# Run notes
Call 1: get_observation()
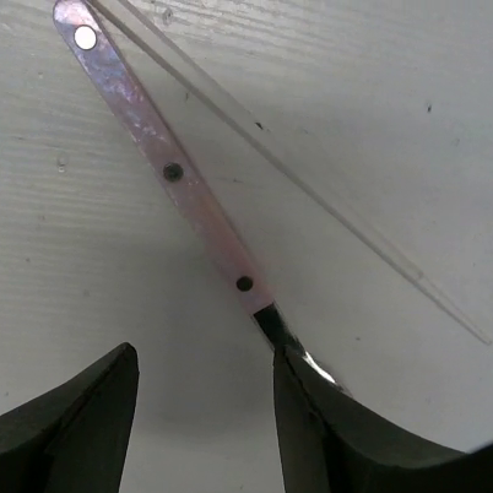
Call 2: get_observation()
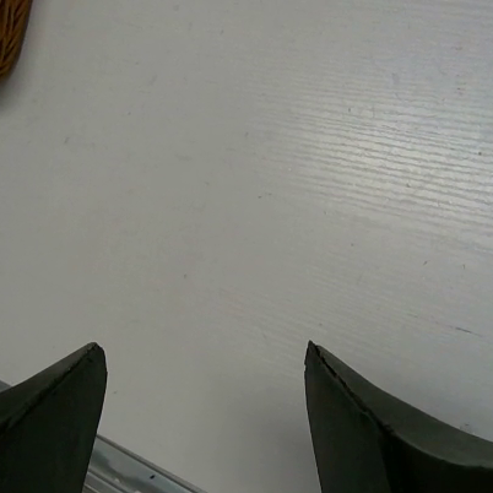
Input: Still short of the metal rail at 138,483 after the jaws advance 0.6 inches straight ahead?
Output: Yes
